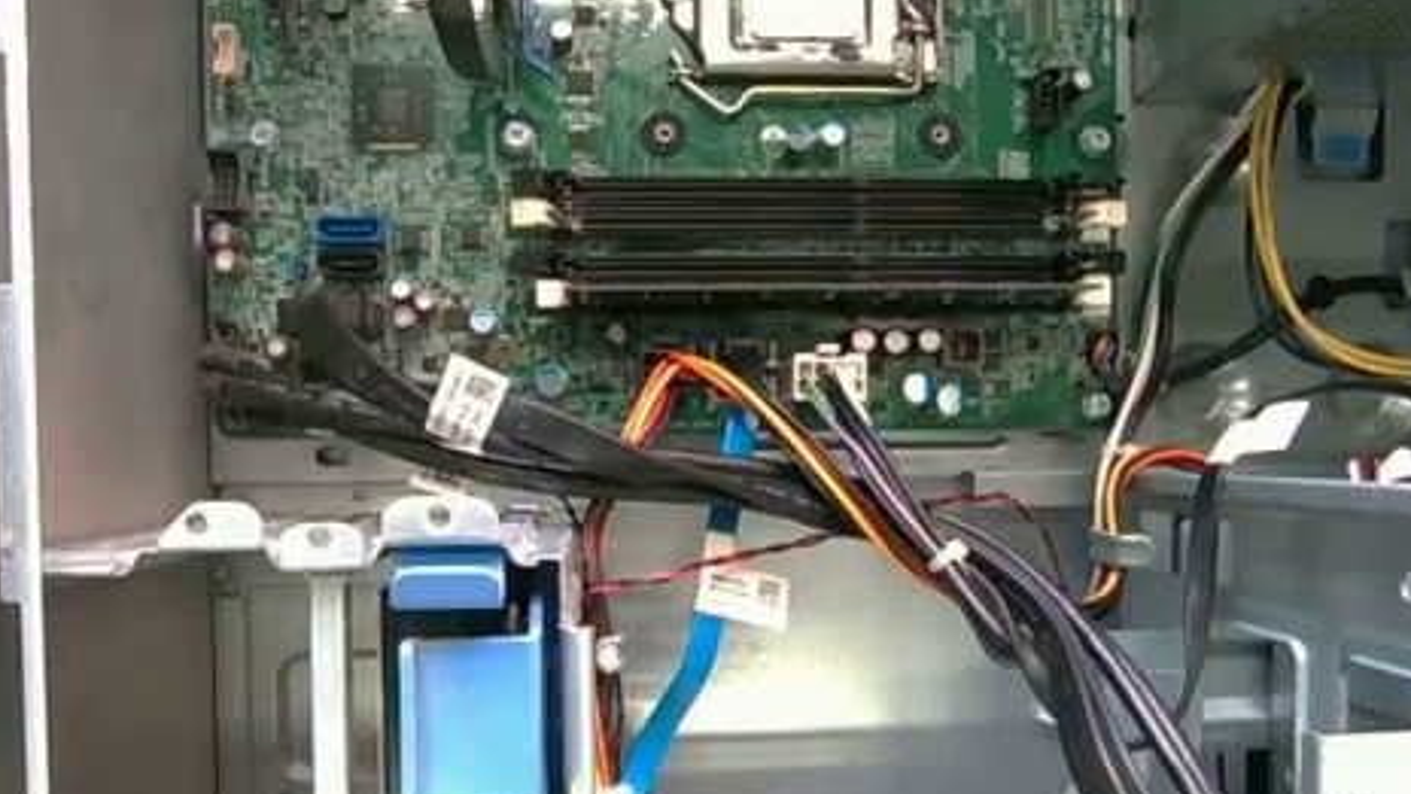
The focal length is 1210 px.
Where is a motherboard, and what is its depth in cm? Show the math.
Position in the image: (618, 56)
Opposite edges: (208, 89), (1114, 89)
Span in the image = 1114 − 208 = 906 px
Real span ≈ 24.3 cm
Depth = focal length × real span ÷ span in the image = 1210 × 24.3 ÷ 906 = 32.5 cm
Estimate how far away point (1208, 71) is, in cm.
31.5
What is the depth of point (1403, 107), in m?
0.346
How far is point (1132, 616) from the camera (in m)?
0.314
